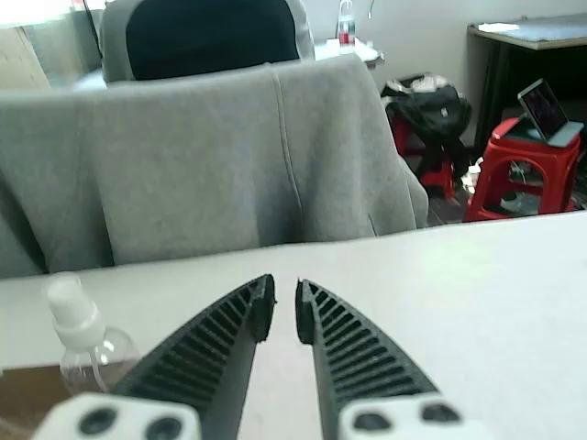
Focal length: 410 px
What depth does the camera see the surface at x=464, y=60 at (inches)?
92.9 in
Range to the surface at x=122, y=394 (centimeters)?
8.1 cm
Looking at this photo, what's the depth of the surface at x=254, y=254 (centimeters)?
55.8 cm
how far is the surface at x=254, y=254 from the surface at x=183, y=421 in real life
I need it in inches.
19.2 in
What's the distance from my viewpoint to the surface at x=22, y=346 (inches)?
18.1 in
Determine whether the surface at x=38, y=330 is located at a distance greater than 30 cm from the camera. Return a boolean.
True
